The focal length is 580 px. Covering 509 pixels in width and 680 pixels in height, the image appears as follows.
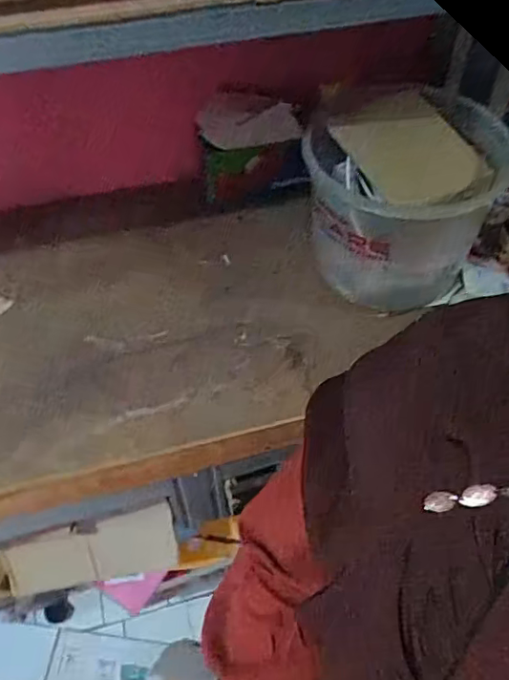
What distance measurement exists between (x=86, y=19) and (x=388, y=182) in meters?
0.42

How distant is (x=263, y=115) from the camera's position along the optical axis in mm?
871

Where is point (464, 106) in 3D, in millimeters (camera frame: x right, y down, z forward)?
(296, -329, 816)

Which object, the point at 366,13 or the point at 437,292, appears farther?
the point at 437,292

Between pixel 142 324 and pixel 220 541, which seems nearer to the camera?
pixel 142 324

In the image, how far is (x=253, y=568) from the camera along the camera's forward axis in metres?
0.44

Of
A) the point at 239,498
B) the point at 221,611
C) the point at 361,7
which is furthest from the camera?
the point at 239,498

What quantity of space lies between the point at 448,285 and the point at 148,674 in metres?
1.04

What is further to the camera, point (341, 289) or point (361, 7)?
point (341, 289)

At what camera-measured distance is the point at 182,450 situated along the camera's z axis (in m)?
0.69

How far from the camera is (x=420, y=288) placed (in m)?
0.83

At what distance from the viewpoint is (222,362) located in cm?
80.8

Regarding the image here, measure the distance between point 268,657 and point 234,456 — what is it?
315 millimetres

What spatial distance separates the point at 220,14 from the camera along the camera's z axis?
0.51 m

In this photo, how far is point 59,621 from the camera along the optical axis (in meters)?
1.29

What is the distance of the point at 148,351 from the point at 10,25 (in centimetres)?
44.1

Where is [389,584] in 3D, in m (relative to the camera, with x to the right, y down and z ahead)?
(0.091, 0.166, 0.393)

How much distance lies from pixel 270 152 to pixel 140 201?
0.24 m

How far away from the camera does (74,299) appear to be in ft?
2.91

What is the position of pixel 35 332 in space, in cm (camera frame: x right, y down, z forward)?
(-31.8, -1.0, 85.0)

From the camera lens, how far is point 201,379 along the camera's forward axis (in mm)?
789

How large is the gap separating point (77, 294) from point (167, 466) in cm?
34.2

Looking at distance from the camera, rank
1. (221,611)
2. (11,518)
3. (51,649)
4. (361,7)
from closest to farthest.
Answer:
1. (221,611)
2. (361,7)
3. (11,518)
4. (51,649)
